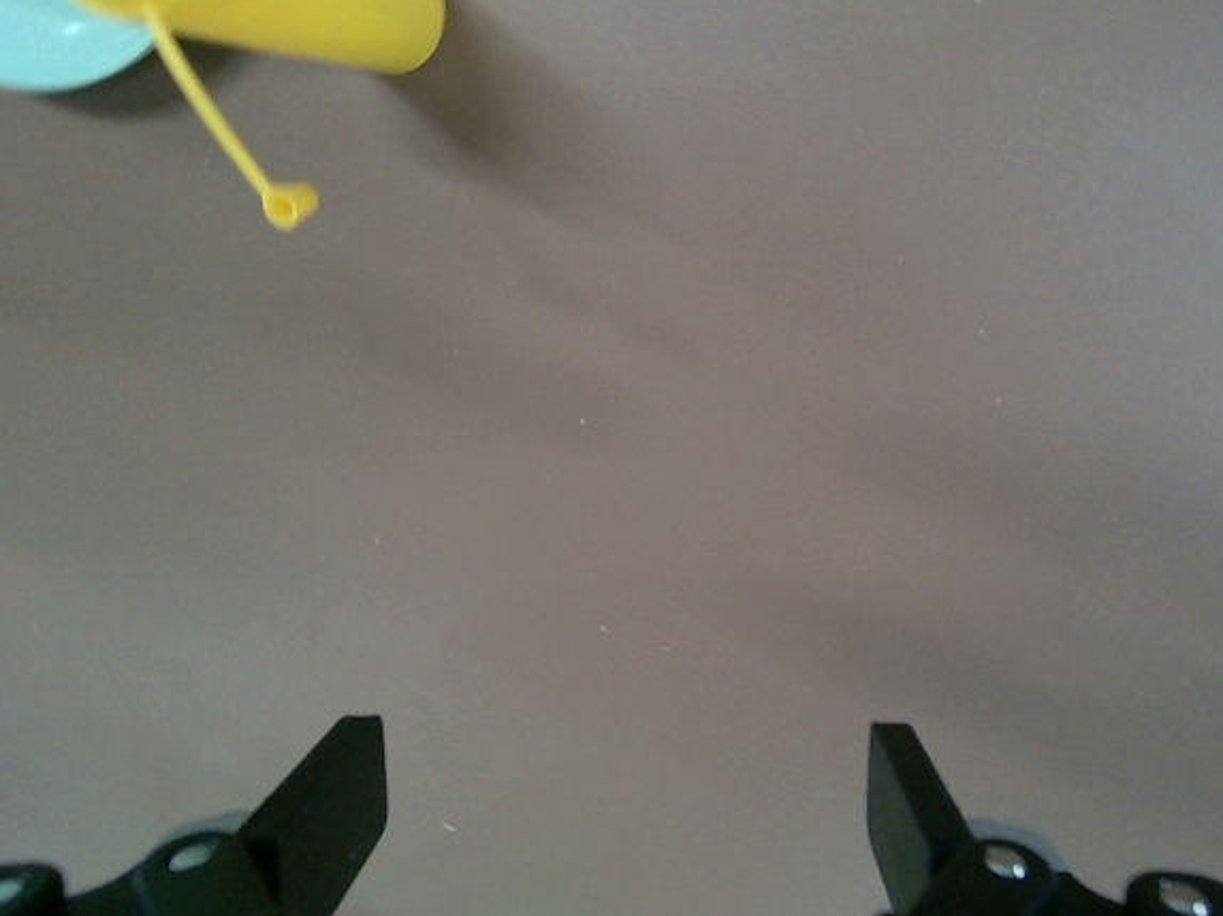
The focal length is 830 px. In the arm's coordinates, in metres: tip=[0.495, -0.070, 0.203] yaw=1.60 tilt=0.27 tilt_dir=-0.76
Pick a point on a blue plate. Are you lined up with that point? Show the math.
Blue plate: at (58, 45)
Spot straight below the gripper: (748, 436)
Offset right in the picture ~ -0.287 m
Offset up in the picture ~ 0.163 m
Picture right, in the arm's axes = (cos(yaw), sin(yaw)) = (cos(1.60), sin(1.60)) = (-0.029, 1.000)
Picture up, in the arm's axes = (-sin(yaw), cos(yaw)) = (-1.000, -0.029)
Move = offset right * picture right + offset up * picture up = -0.287 * (-0.029, 1.000) + 0.163 * (-1.000, -0.029) = (-0.155, -0.292) m
Goal = tip + move = (0.495, -0.070) + (-0.155, -0.292) = (0.340, -0.362) m
Length of the move = sqrt((-0.155)**2 + (-0.292)**2) = 0.331 m
Lined up (within 0.02 m)? 0.331 >= 0.02, so no
